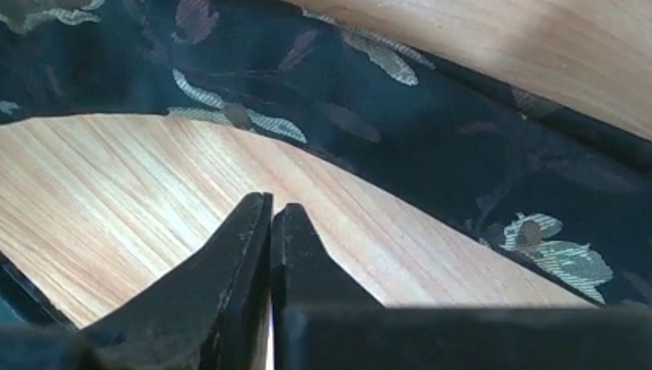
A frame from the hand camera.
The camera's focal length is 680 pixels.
[request] What distance separates the surface at (589,299) from the camera?
[reply] 150 millimetres
[request] Tell me whether the surface at (19,333) is closer to the camera than the surface at (320,63). Write 1 for yes and 0 for no.
[reply] 1
[request] how far the surface at (60,25) from the surface at (279,85)
[reply] 50 millimetres
[request] Need to know how much deeper the surface at (592,104) is than the surface at (199,325).
[reply] 63 millimetres
[request] Camera distance of the surface at (60,25)?
[reply] 144 millimetres
